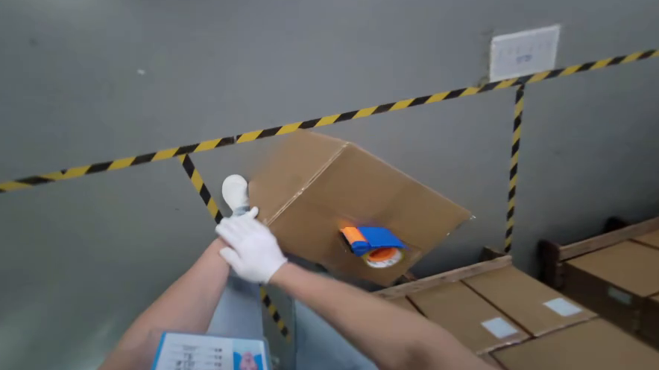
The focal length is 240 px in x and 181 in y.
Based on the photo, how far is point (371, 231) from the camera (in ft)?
1.899

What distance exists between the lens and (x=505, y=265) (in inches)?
64.74

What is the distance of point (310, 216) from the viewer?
532 millimetres

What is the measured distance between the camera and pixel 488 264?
1616mm

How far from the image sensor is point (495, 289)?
1.579m

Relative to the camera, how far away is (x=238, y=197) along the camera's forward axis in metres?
0.864

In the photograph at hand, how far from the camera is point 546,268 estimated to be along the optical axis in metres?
2.121

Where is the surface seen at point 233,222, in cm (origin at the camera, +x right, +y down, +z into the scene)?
(-21.2, 10.8, 49.3)

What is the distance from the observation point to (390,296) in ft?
4.556

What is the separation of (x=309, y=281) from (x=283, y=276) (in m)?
0.056

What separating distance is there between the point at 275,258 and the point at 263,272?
1.60 inches

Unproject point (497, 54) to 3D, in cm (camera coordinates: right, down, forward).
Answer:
(65.4, -69.5, 101.1)

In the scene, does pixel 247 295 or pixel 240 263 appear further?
pixel 247 295

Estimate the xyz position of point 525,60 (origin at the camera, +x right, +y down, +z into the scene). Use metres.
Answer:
(0.782, -0.683, 1.062)

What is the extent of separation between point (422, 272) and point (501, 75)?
5.074 ft

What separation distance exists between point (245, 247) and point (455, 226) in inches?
21.20

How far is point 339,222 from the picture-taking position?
1.840 ft

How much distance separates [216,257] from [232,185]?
48.6 cm

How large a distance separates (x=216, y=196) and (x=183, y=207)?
15.9 centimetres
